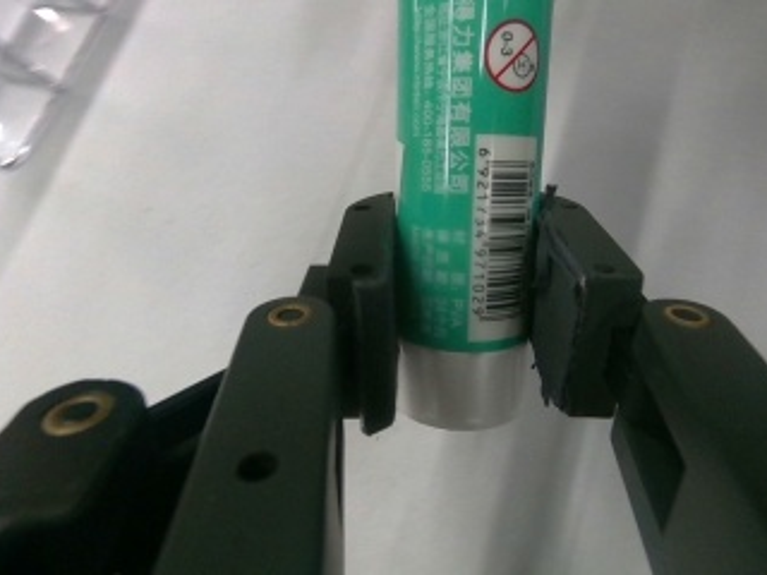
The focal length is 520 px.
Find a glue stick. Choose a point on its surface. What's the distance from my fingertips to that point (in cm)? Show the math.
Where the fingertips would meet: at (447, 265), depth ≈ 10.8 cm
Glue stick: at (475, 41), depth ≈ 7.4 cm
Ahead = object depth - fingertip depth = 7.4 - 10.8 = -3.4 cm
Right of the fingertips ≈ 0.3 cm
Down from the fingertips ≈ -3.0 cm
Total distance = sqrt(ahead^2 + right^2 + down^2) = sqrt((-3.4)^2 + 0.3^2 + (-3.0)^2) = 4.5 cm
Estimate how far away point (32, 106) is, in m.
0.24
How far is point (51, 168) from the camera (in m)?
0.22
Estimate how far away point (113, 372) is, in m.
0.17
